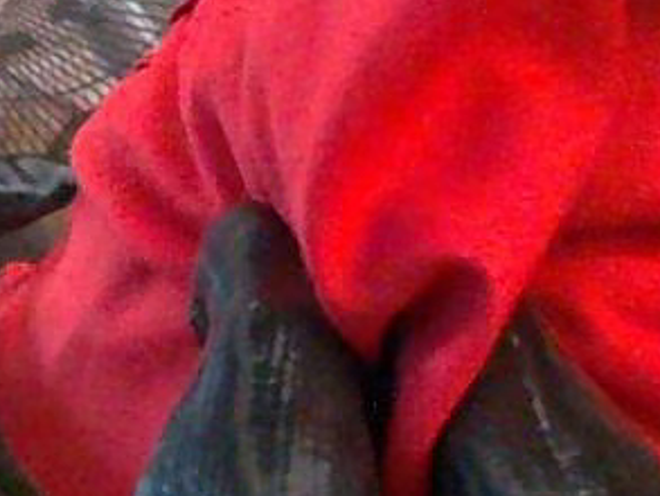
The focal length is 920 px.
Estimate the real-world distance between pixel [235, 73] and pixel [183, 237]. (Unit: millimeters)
37 mm
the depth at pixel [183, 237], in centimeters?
12.0 cm
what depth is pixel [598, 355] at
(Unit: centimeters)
9.7 cm
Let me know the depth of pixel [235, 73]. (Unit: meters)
0.087 m
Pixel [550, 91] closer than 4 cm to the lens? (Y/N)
N
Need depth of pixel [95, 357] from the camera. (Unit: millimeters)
138 mm
